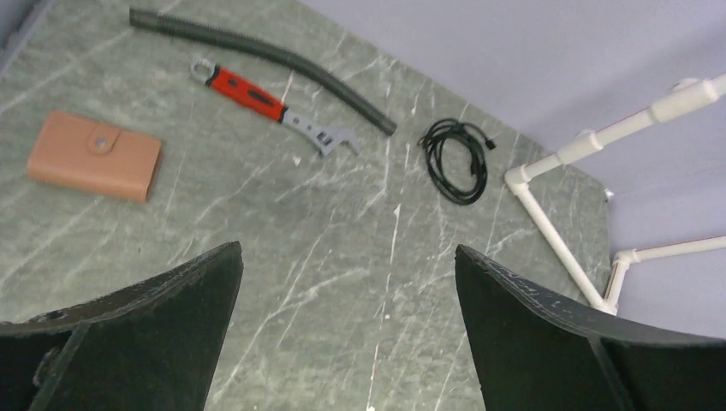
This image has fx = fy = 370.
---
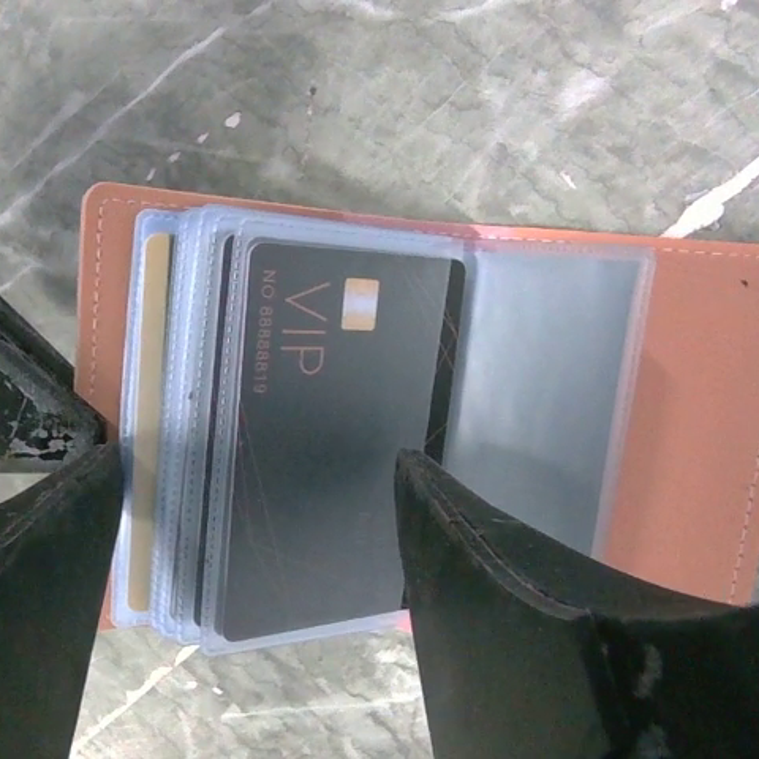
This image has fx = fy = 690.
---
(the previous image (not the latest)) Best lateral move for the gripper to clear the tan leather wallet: right.
